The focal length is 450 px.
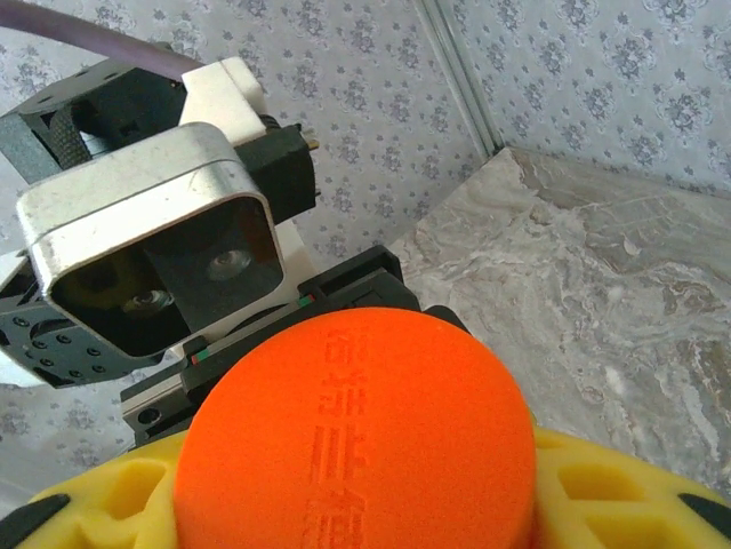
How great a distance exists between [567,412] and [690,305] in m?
0.169

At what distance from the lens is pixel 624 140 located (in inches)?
23.60

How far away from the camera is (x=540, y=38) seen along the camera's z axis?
597mm

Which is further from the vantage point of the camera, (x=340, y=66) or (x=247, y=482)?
(x=340, y=66)

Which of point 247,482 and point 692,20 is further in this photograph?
point 692,20

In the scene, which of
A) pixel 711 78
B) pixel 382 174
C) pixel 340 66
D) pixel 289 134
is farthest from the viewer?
pixel 382 174

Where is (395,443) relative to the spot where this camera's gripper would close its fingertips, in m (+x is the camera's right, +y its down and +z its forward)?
(0.003, -0.012, -0.030)

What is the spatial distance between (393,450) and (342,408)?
10 millimetres

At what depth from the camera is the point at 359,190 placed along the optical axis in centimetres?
80.1

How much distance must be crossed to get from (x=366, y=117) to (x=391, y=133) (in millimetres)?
57

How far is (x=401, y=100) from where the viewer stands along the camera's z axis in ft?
2.511

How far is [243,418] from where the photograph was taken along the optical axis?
6.8 cm

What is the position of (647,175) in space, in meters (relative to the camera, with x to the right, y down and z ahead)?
(0.386, -0.137, 0.610)

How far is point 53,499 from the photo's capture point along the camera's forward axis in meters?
0.062

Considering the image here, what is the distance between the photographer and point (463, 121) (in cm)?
83.4

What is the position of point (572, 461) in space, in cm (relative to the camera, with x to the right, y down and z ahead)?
(3.3, 3.0, 7.1)

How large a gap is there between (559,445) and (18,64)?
707mm

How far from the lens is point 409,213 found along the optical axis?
2.838 ft

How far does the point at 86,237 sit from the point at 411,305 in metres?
0.086

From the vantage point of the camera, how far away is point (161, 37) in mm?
586

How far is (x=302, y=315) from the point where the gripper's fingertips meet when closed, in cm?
5.3

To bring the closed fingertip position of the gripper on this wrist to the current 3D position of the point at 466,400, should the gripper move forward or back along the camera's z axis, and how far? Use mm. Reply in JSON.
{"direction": "back", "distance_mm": 26}

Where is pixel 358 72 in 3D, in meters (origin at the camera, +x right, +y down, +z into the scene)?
(-0.014, -0.325, 0.715)

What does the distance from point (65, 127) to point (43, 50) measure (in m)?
0.544

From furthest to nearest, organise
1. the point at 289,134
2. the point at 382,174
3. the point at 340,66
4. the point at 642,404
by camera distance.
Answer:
1. the point at 382,174
2. the point at 340,66
3. the point at 642,404
4. the point at 289,134

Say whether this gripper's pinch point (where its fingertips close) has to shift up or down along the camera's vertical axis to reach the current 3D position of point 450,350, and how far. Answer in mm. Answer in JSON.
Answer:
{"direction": "up", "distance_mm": 23}

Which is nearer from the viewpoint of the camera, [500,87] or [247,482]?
[247,482]
